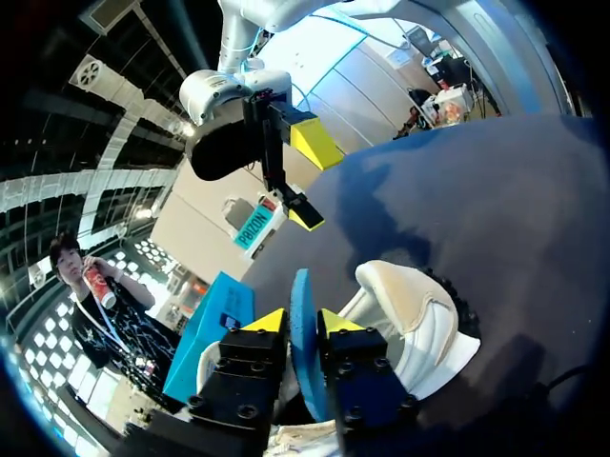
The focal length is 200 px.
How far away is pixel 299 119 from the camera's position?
134 mm

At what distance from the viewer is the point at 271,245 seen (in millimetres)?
892

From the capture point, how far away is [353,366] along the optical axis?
0.064 metres

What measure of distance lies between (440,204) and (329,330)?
9.69 inches

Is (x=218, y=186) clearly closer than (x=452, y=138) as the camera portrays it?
No

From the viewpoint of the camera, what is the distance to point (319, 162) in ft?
0.437

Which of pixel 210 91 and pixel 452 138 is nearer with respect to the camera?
pixel 210 91

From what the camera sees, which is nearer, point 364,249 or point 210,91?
point 210,91

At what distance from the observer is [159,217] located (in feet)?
6.947

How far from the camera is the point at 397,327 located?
8.8cm

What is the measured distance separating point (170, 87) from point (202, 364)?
623.7 centimetres

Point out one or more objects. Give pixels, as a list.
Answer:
- insole (302,290)

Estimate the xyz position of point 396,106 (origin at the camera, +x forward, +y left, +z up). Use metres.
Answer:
(2.011, -1.188, 1.635)

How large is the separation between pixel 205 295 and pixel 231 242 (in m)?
1.786

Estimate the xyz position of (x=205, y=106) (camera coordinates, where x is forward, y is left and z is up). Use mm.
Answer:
(207, 131, 171)

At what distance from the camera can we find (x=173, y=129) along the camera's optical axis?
4.613 m

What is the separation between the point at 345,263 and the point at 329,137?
0.824 ft

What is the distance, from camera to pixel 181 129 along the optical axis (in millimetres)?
4855
